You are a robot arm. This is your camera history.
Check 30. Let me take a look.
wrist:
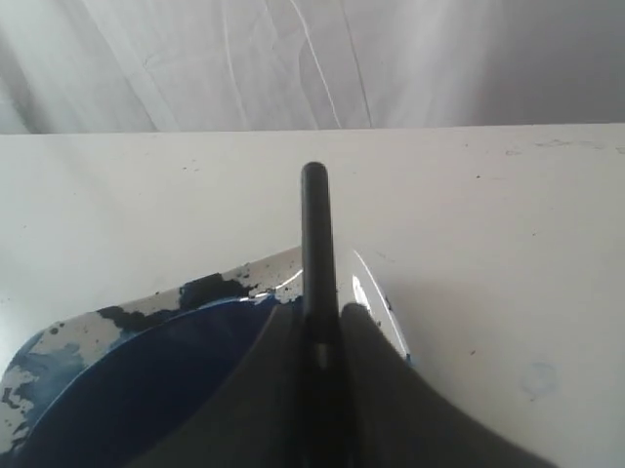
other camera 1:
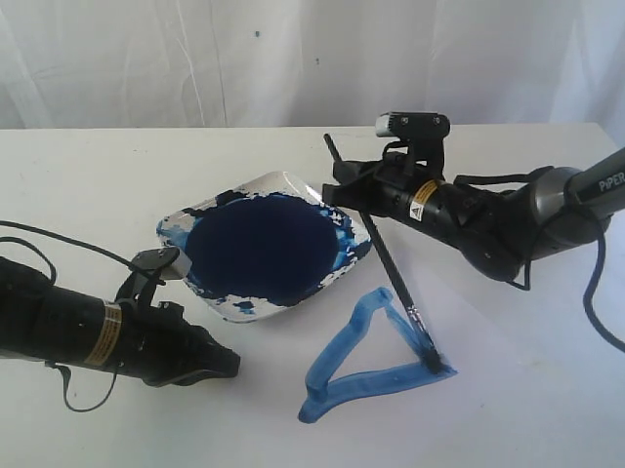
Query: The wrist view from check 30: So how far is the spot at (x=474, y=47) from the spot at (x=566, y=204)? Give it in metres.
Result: 0.213 meters.
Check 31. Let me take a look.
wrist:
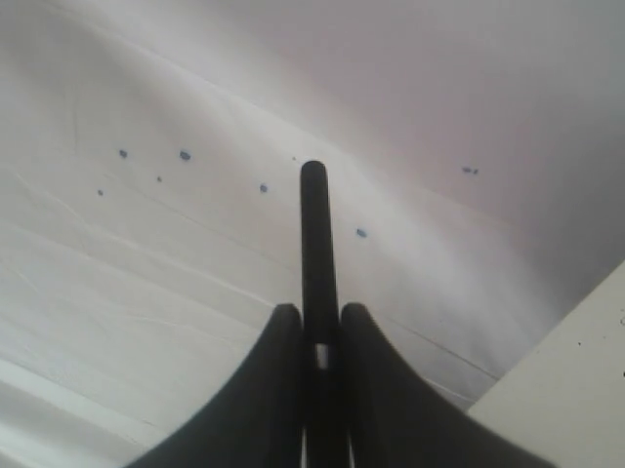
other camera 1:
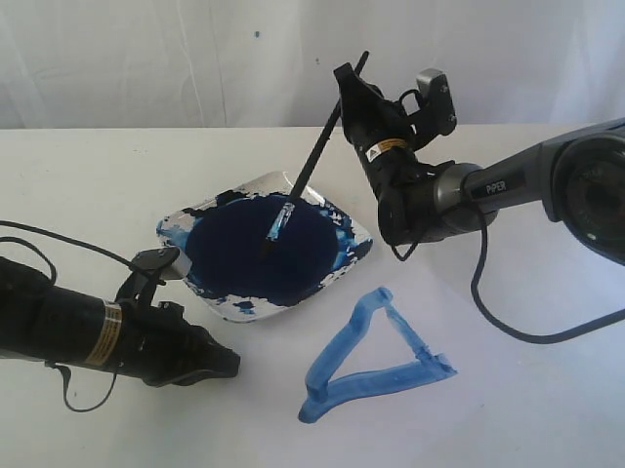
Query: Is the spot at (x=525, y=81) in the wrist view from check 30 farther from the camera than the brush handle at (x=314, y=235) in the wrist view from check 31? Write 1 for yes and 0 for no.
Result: 1
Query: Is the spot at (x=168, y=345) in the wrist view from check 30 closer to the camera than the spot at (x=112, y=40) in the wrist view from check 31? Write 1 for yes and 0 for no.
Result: 1
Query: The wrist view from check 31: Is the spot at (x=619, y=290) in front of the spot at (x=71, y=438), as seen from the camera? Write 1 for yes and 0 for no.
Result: 1
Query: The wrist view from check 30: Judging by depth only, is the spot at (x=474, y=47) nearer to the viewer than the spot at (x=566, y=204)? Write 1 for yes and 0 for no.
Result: 0
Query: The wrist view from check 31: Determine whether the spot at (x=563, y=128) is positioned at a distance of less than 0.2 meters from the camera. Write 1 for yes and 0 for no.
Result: 0
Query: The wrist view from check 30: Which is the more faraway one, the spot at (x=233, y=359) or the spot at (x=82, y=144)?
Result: The spot at (x=82, y=144).
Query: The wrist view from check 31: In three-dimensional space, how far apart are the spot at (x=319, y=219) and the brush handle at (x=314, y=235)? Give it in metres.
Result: 0.006 meters.
